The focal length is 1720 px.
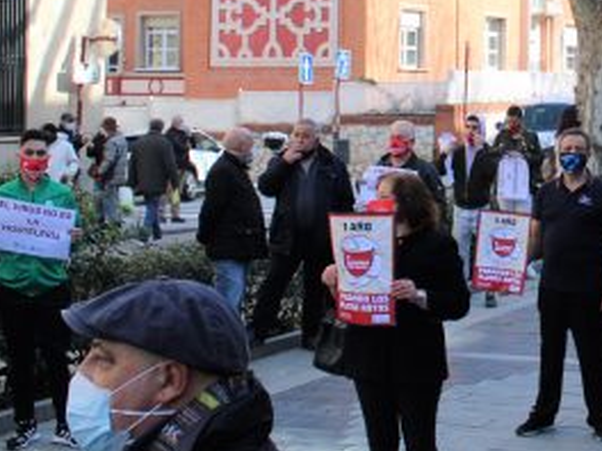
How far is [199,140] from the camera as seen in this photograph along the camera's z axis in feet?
110

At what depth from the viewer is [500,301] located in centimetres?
1523

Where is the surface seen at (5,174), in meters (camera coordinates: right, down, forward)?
(-1.85, -0.32, 11.08)

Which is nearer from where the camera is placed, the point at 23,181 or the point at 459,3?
the point at 23,181

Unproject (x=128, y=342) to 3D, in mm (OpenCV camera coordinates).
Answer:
(-304, 208, 3098)

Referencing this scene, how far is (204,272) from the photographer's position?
12256 mm

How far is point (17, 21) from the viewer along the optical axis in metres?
25.6

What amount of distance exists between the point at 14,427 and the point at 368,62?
105 feet

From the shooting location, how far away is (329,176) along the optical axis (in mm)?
12295

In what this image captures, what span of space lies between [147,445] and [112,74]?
4230 centimetres

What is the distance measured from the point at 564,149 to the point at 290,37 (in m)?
33.0

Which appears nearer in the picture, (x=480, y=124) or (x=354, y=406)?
(x=354, y=406)

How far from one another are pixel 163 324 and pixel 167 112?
40123 mm

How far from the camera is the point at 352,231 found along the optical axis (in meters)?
7.28

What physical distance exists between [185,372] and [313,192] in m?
9.15

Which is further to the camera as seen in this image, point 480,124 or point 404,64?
point 404,64

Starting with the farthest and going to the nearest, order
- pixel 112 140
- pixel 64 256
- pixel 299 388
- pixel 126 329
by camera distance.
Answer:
1. pixel 112 140
2. pixel 299 388
3. pixel 64 256
4. pixel 126 329

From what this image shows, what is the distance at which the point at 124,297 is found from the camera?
3.17 meters

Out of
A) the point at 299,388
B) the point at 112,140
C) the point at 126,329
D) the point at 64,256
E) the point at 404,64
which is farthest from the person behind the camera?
the point at 404,64

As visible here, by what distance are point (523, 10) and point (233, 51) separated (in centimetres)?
984

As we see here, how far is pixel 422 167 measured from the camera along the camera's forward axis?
44.0 feet

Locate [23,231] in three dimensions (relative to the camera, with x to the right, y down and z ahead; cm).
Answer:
(-143, 3, 910)

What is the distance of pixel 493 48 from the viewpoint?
47.6 meters
